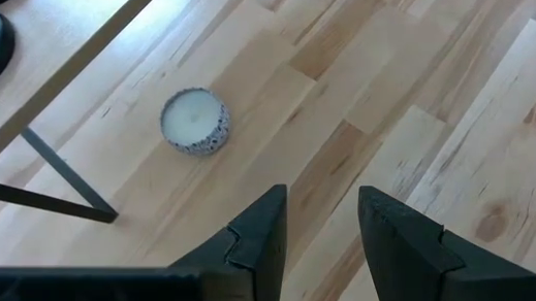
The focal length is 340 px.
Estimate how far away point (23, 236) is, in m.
0.322
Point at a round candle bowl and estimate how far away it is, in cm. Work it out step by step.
Pixel: (194, 119)
Opposite edges: (171, 98), (220, 147)
Size in the image = sqrt((220 - 171)^2 + (147 - 98)^2) = 69 px
Physical size: about 6.5 cm
Distance from the camera = focal length * physical size / size in the image = 340 * 6.5 / 69 = 32.0 cm
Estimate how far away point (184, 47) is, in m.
0.371
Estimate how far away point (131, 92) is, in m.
0.361
